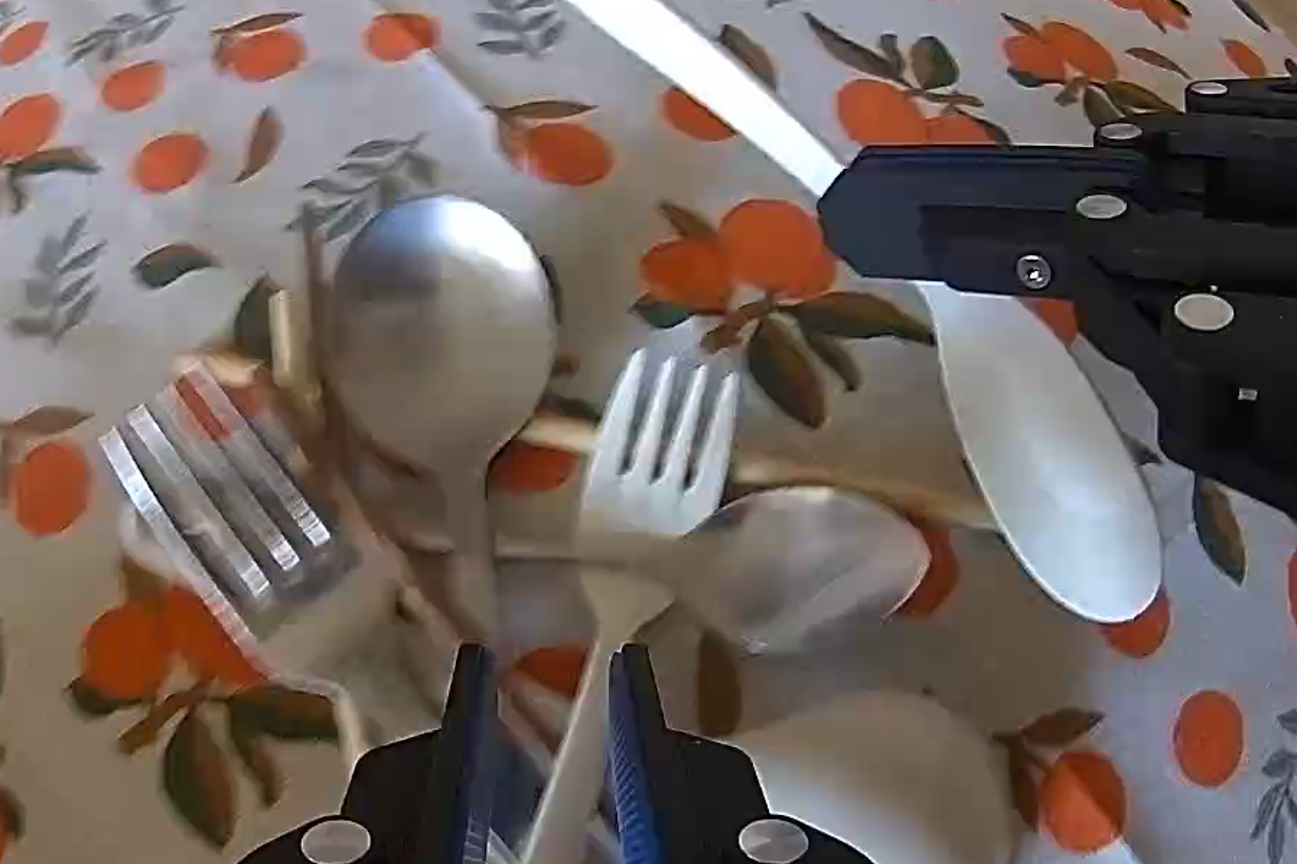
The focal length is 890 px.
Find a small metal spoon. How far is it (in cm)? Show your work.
Position in the image: (440, 313)
Edge pixels: (336, 390), (519, 428)
Size in the image = sqrt((519 - 336)^2 + (428 - 390)^2) = 187 px
Physical size ≈ 3.6 cm
Depth = focal length * physical size / size in the image = 890 * 3.6 / 187 = 17.1 cm
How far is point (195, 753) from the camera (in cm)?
14.8
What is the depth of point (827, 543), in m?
0.16
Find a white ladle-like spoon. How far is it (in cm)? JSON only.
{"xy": [1049, 463], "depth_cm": 13.3}
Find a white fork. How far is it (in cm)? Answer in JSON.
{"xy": [657, 476], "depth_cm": 16.2}
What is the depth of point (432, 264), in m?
0.16
